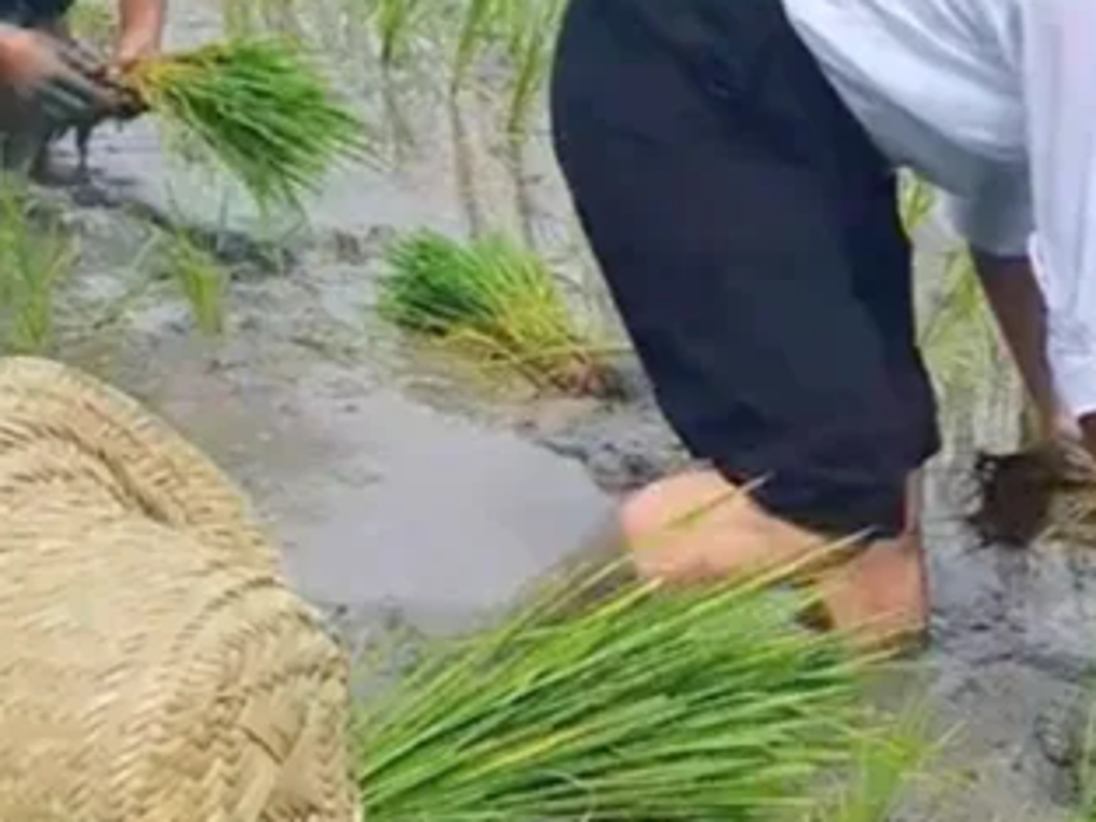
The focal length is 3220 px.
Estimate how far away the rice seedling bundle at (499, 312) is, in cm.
377.9
